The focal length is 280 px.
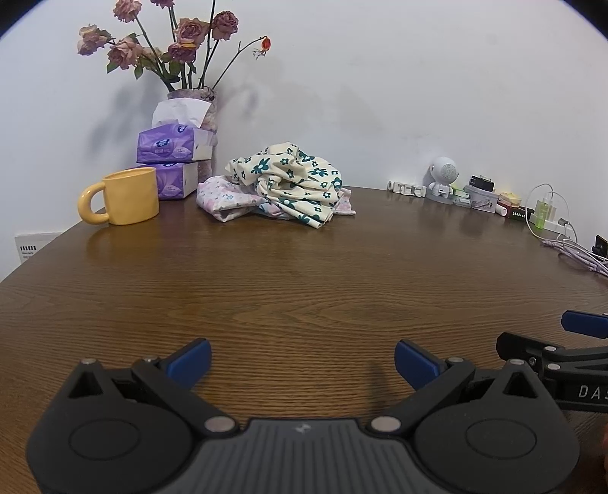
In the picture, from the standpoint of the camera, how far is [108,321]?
0.185 metres

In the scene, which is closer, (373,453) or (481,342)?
(373,453)

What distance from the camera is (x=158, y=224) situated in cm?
38.1

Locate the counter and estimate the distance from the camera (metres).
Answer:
[304, 289], 0.254 metres

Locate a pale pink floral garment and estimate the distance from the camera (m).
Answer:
(224, 196), 0.396 m

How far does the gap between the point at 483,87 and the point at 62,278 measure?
109.5 centimetres

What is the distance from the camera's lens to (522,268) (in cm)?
35.4

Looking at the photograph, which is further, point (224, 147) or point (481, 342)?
point (224, 147)

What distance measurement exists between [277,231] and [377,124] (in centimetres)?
51.9

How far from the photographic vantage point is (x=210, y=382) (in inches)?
6.02

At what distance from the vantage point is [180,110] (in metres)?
0.475

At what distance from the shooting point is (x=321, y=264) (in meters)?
0.302

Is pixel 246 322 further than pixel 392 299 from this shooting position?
No

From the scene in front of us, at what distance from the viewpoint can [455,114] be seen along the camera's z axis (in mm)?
660

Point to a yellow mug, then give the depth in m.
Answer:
[125, 196], 0.357 m

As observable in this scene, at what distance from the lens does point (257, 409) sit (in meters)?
0.140

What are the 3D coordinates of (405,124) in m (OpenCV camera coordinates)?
(0.287, -0.424, 0.677)

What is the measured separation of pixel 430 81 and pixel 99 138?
3.262 ft

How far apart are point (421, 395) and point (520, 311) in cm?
26.6

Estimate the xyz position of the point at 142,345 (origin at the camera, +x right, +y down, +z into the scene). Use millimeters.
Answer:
(-113, 50, 170)
